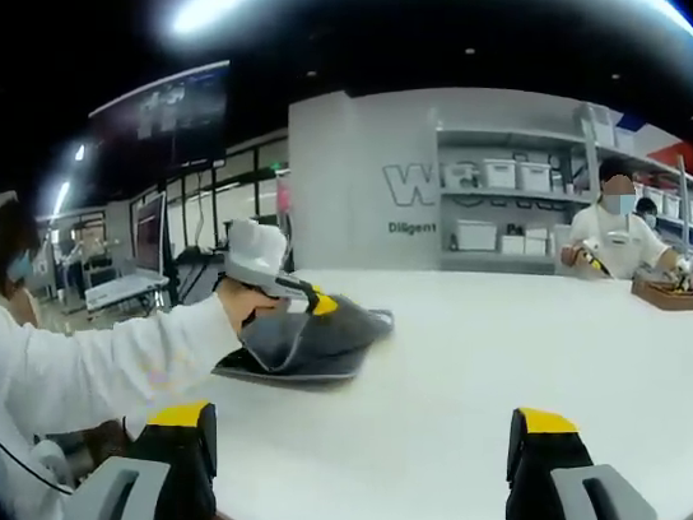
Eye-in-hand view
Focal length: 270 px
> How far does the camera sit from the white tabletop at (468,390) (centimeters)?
31.9
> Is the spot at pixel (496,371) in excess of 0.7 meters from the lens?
nope
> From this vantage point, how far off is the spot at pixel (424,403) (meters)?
0.307
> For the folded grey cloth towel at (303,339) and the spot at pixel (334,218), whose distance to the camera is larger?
spot at pixel (334,218)
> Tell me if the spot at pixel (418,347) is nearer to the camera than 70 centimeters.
yep
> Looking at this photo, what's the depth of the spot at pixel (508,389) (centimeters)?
30.3
